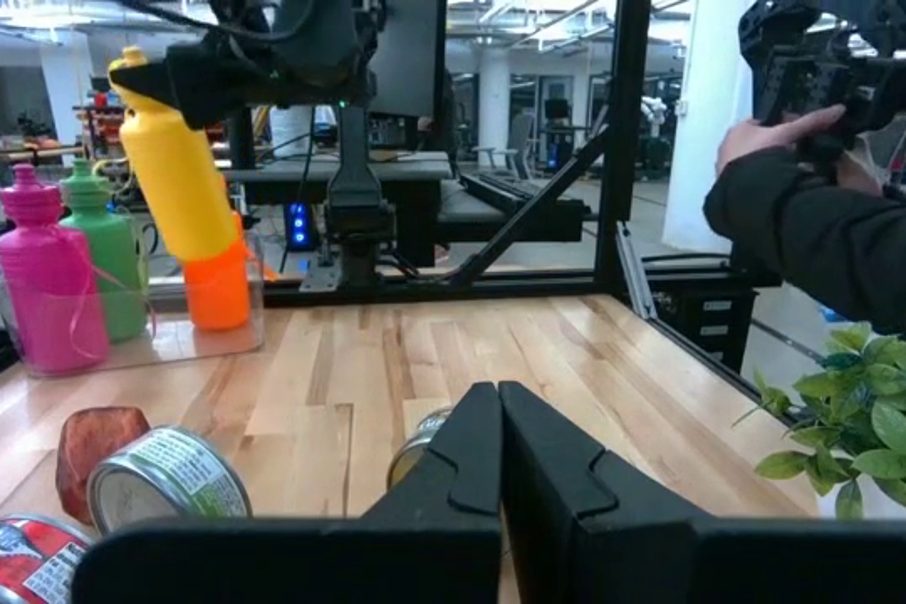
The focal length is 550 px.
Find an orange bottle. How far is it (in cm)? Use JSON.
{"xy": [218, 289], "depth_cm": 58.0}
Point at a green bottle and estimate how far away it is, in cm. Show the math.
Location: (106, 249)
Endpoints: (74, 167), (142, 329)
Size in pixels = sqrt((142 - 74)**2 + (329 - 167)**2) = 176 px
True size ~ 18.4 cm
Distance = focal length * true size / size in pixels = 550 * 18.4 / 176 = 57.5 cm
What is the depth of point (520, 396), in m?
0.097
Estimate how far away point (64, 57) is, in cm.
377.3
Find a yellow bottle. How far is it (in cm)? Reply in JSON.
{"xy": [177, 160], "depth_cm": 52.1}
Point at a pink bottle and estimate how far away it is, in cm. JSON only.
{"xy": [44, 267], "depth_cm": 50.8}
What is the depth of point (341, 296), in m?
0.750
